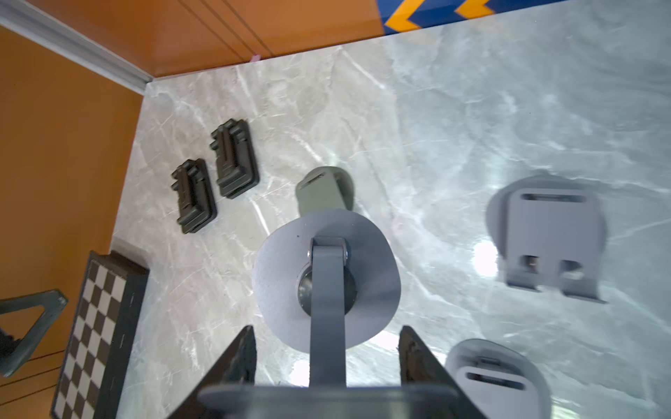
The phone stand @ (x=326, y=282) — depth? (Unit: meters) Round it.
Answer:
0.11 meters
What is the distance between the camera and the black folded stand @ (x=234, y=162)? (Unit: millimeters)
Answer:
368 millimeters
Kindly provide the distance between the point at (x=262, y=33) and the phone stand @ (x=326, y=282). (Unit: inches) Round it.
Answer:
16 inches
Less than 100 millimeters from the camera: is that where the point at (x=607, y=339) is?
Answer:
no
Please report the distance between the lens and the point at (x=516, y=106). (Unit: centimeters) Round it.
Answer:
24 centimeters
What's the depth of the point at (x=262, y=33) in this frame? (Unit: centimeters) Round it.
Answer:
38 centimeters
